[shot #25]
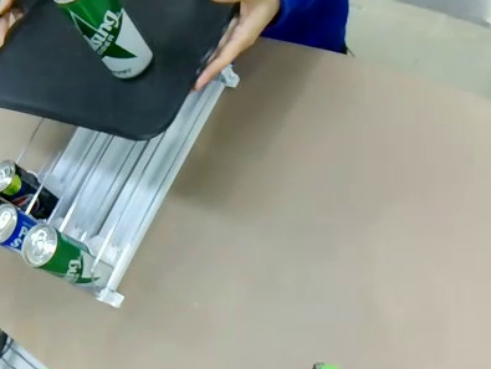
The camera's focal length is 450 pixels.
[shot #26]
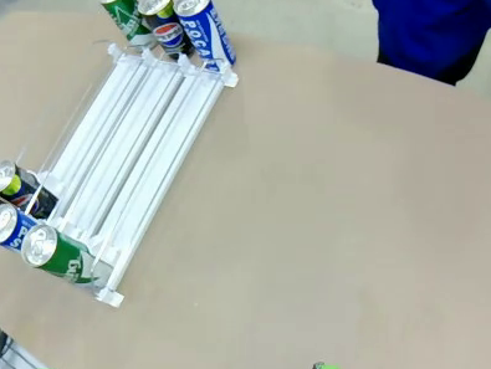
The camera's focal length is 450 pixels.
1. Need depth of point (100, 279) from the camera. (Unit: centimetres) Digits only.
56.5
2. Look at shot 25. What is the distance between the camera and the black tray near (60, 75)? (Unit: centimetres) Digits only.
54.4
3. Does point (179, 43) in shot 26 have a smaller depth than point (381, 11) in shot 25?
Yes.
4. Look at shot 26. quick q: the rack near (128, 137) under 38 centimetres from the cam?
No.
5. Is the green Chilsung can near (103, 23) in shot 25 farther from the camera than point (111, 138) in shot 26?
No.
